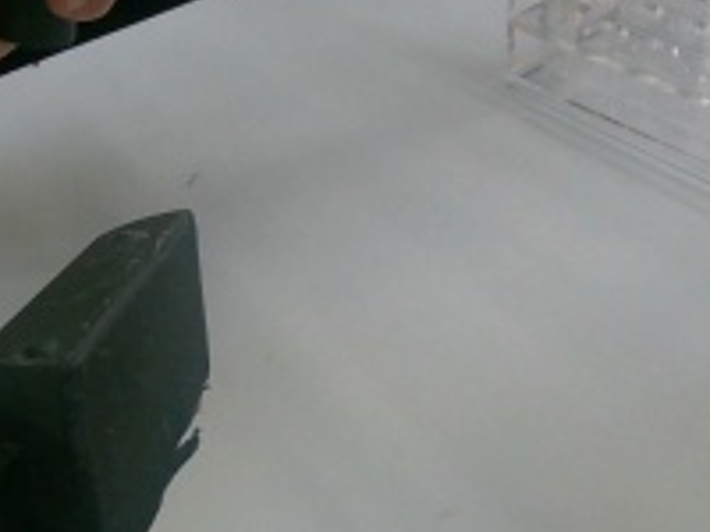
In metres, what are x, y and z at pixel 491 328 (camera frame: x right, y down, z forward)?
(0.044, 0.020, 0.246)

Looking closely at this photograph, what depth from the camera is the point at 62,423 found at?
7.2 cm

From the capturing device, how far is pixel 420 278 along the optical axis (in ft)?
0.875

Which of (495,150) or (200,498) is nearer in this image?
(200,498)

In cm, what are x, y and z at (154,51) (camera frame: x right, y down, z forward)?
(-10.3, -11.2, 40.9)

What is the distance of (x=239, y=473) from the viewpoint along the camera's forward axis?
22.2 cm

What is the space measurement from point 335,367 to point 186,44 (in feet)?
0.779

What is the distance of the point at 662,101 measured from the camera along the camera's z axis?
0.286m

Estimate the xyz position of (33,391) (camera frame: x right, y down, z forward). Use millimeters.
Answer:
(-29, 11, 71)

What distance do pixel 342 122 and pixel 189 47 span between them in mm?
115

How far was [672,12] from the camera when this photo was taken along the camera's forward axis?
26.2 cm

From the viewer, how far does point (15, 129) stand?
14.61 inches

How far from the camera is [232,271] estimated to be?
11.10 inches

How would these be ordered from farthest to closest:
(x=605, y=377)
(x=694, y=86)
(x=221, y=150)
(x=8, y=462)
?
(x=221, y=150), (x=694, y=86), (x=605, y=377), (x=8, y=462)

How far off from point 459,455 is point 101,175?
8.04 inches

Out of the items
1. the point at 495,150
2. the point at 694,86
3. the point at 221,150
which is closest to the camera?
the point at 694,86

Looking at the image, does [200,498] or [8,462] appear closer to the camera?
[8,462]

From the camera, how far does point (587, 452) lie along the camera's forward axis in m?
0.210

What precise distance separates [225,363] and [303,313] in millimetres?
31

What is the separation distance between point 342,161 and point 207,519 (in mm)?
159

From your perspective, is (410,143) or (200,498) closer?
(200,498)

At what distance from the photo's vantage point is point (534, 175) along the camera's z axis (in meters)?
0.298

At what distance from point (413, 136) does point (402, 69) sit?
5.6cm
